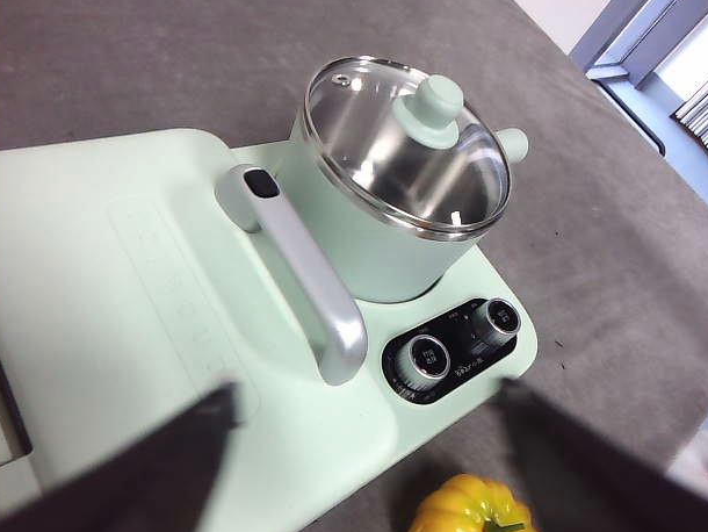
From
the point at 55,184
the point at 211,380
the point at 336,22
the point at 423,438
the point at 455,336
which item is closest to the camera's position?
the point at 211,380

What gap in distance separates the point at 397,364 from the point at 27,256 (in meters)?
0.221

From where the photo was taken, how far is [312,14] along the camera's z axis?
680mm

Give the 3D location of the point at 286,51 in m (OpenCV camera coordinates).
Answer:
(-0.078, -0.246, 0.611)

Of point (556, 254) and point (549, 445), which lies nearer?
point (549, 445)

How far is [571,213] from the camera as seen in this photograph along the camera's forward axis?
0.655 metres

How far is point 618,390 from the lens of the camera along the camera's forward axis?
0.509 m

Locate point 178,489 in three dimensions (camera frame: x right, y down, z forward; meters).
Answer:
(-0.030, 0.039, 0.092)

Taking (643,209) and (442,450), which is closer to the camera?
(442,450)

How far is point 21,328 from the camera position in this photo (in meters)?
0.254

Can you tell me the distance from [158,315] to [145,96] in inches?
11.29

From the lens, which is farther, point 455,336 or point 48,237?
point 455,336

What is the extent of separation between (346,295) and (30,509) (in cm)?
21.8

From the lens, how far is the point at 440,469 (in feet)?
1.287

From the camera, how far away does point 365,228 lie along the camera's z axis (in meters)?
0.326

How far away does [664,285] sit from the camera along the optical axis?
64.5cm

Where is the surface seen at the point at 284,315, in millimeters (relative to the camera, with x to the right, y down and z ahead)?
(-40, 29, 308)

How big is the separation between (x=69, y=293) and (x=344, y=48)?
1.657ft

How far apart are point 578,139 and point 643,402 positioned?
415 mm

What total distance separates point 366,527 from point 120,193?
0.861 ft

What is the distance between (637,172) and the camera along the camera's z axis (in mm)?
789

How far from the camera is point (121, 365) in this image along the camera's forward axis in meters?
0.260

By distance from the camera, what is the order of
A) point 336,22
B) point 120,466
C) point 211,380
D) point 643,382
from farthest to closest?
point 336,22 > point 643,382 > point 211,380 > point 120,466
